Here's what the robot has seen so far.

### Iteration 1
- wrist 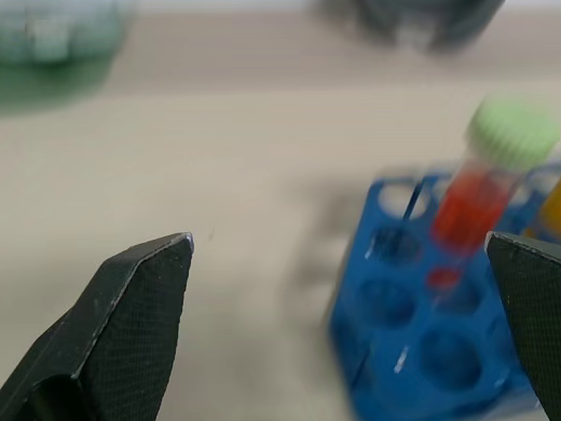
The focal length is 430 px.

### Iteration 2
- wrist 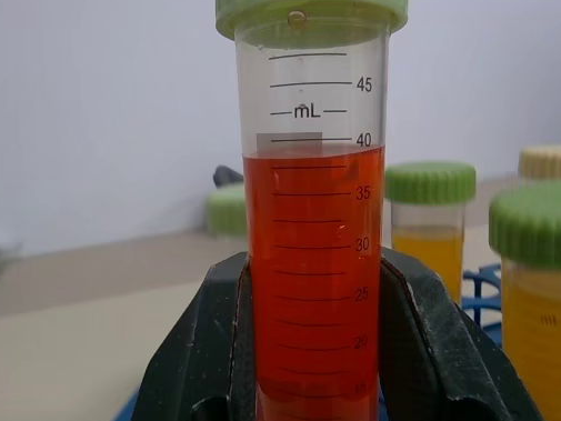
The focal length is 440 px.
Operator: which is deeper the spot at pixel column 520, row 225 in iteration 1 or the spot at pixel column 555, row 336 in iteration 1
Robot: The spot at pixel column 520, row 225 in iteration 1
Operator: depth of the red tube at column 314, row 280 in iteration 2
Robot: Around 3.2 inches
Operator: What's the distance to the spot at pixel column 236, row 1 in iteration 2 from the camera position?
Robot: Around 2.9 inches
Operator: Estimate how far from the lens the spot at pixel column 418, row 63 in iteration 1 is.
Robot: Around 19.3 inches
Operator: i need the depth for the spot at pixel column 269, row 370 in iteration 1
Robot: Around 8.6 inches
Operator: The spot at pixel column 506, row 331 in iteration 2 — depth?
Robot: Around 5.7 inches
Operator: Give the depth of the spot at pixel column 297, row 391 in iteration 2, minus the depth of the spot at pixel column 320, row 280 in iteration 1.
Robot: -6.8 inches
